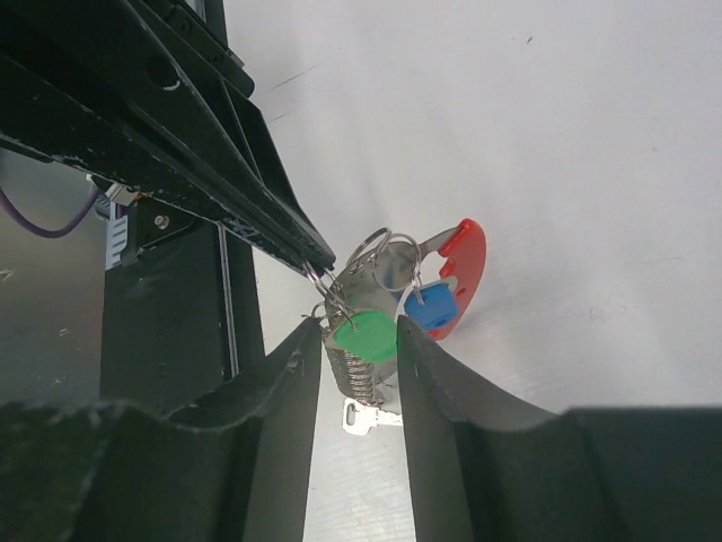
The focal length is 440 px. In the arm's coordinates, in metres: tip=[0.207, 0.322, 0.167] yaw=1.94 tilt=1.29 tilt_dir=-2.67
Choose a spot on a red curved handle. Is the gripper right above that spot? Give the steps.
Red curved handle: pixel (465, 251)
Spot straight below the gripper: (382, 345)
Error right in the image ≈ 0.034 m
Error up in the image ≈ 0.043 m
Image right, in the arm's axes = (cos(yaw), sin(yaw)) = (cos(1.94), sin(1.94)) = (-0.361, 0.933)
Image up, in the arm's axes = (-sin(yaw), cos(yaw)) = (-0.933, -0.361)
Move = error right × image right + error up × image up = 0.034 × (-0.361, 0.933) + 0.043 × (-0.933, -0.361) = (-0.052, 0.016) m
Target = tip + move = (0.207, 0.322) + (-0.052, 0.016) = (0.155, 0.338) m
Length of the move = √((-0.052)² + 0.016²) = 0.054 m
Lined up (within 0.02 m)? 0.054 ≥ 0.02, so no
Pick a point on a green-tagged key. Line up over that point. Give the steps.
Green-tagged key: pixel (372, 341)
Spot straight below the gripper: (382, 345)
Error right in the image ≈ -0.003 m
Error up in the image ≈ 0.002 m
Image right, in the arm's axes = (cos(yaw), sin(yaw)) = (cos(1.94), sin(1.94)) = (-0.361, 0.933)
Image up, in the arm's axes = (-sin(yaw), cos(yaw)) = (-0.933, -0.361)
Move = error right × image right + error up × image up = -0.003 × (-0.361, 0.933) + 0.002 × (-0.933, -0.361) = (-0.001, -0.004) m
Target = tip + move = (0.207, 0.322) + (-0.001, -0.004) = (0.206, 0.318) m
Length of the move = √((-0.001)² + (-0.004)²) = 0.004 m
Already lined up (within 0.02 m)? 0.004 < 0.02, so yes
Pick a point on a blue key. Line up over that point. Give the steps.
Blue key: pixel (440, 309)
Spot straight below the gripper: (382, 345)
Error right in the image ≈ 0.021 m
Error up in the image ≈ 0.018 m
Image right, in the arm's axes = (cos(yaw), sin(yaw)) = (cos(1.94), sin(1.94)) = (-0.361, 0.933)
Image up, in the arm's axes = (-sin(yaw), cos(yaw)) = (-0.933, -0.361)
Move = error right × image right + error up × image up = 0.021 × (-0.361, 0.933) + 0.018 × (-0.933, -0.361) = (-0.024, 0.013) m
Target = tip + move = (0.207, 0.322) + (-0.024, 0.013) = (0.183, 0.335) m
Length of the move = √((-0.024)² + 0.013²) = 0.027 m
Already lined up (within 0.02 m)? 0.027 ≥ 0.02, so no
